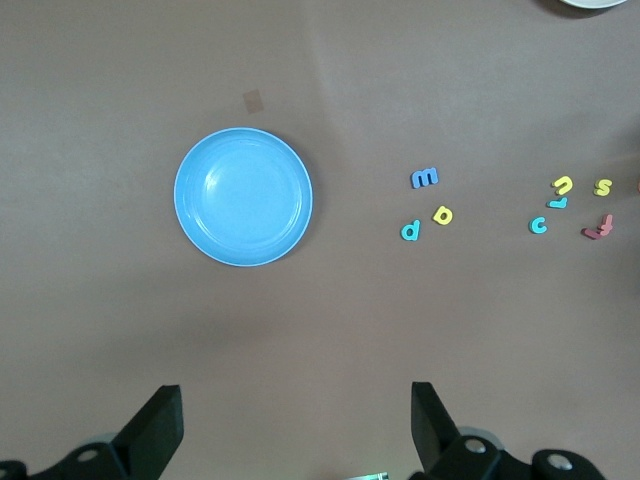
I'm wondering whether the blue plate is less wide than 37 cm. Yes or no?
Yes
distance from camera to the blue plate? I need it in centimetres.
56.7
